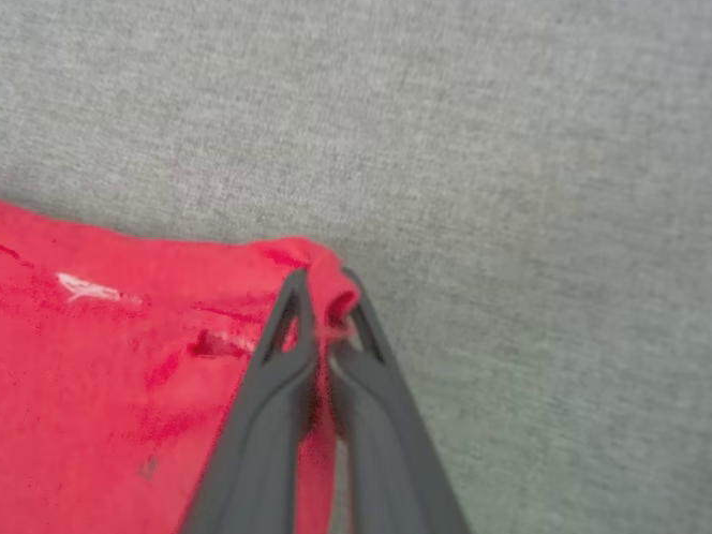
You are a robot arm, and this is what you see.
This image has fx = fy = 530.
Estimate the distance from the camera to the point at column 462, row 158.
~5.4 inches
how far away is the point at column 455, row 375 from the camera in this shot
~5.1 inches
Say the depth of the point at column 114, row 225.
~5.6 inches
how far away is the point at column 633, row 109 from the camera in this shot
~5.4 inches
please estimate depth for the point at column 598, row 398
~5.0 inches
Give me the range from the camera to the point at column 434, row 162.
~5.5 inches
